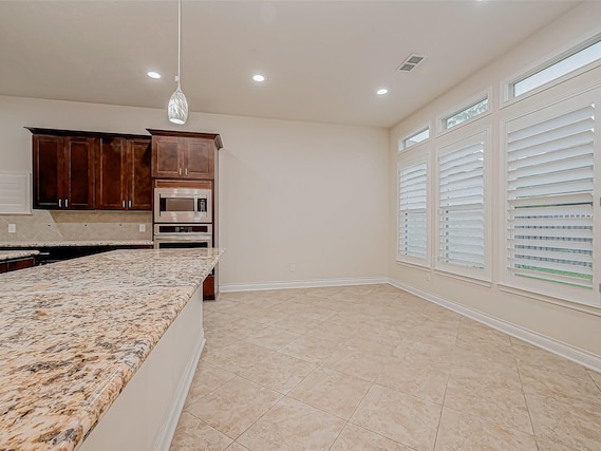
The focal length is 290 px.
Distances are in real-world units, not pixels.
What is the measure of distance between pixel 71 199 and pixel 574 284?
572cm

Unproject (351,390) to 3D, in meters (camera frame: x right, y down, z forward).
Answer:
(0.36, 1.15, 2.02)

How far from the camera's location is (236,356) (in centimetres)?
251

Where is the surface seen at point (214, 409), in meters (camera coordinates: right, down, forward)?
(-0.54, 1.16, 1.83)

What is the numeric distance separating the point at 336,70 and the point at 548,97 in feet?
6.90

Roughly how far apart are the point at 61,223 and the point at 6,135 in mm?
1383

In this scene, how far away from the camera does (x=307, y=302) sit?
4132 millimetres

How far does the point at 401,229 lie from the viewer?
500cm

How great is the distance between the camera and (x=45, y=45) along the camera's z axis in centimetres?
298

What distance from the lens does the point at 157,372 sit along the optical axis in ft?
4.67

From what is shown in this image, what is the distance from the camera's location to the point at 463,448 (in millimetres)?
1505

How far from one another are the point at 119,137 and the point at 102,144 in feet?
0.77

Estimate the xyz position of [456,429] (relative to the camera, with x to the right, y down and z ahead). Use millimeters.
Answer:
(892, 1162, 1635)

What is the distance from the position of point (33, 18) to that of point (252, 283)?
12.8ft

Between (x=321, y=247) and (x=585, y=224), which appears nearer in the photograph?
(x=585, y=224)

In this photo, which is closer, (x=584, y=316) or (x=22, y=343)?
(x=22, y=343)

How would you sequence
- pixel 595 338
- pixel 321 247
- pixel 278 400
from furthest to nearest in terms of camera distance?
1. pixel 321 247
2. pixel 595 338
3. pixel 278 400

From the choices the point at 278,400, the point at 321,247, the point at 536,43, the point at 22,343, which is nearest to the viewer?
the point at 22,343

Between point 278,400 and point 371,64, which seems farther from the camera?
point 371,64

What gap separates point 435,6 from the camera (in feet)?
7.86

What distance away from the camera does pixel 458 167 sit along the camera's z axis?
367 cm

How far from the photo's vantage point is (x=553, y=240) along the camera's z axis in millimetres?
2526

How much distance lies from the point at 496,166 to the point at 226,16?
3.07 metres
